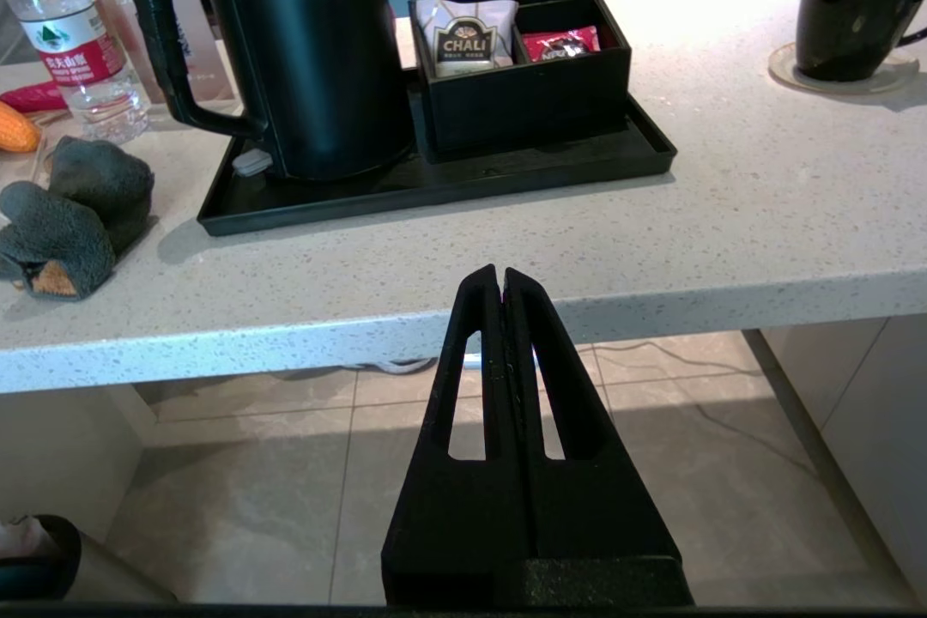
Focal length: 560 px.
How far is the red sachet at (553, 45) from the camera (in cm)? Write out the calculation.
Physical span: about 6.3 cm
Opposite edges: (527, 48), (598, 40)
Span in pixels = sqrt((598 - 527)^2 + (48 - 40)^2) = 71 px
Depth = focal length * physical span / span in pixels = 560 * 6.3 / 71 = 49.7 cm
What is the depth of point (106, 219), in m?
0.417
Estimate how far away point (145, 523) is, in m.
1.257
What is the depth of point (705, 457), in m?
1.221
